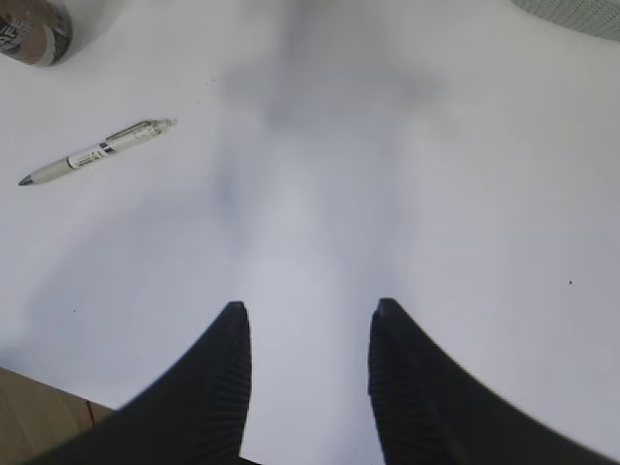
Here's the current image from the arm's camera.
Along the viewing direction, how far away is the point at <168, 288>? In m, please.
0.407m
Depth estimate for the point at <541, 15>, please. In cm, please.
35.4cm
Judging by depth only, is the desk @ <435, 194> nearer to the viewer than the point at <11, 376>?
yep
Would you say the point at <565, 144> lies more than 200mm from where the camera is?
yep
